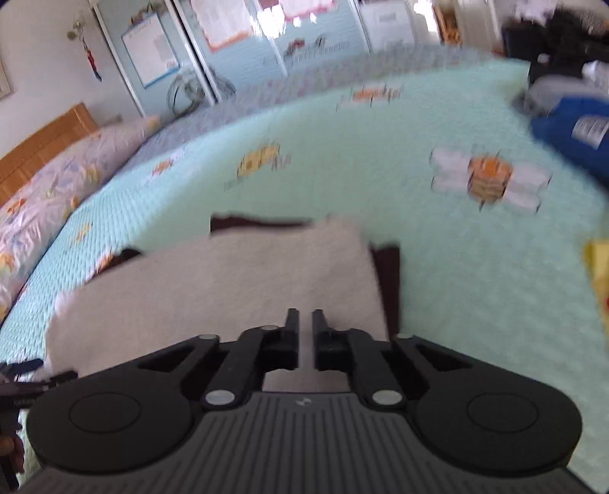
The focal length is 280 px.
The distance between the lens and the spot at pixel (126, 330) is 0.224 m.
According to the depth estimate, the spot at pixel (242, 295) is 0.205 m from the camera.
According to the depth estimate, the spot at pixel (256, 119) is 0.686 m from the camera.
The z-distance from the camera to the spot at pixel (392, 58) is 0.881 m.
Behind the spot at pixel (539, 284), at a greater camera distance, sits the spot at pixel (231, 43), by 1.656 m.
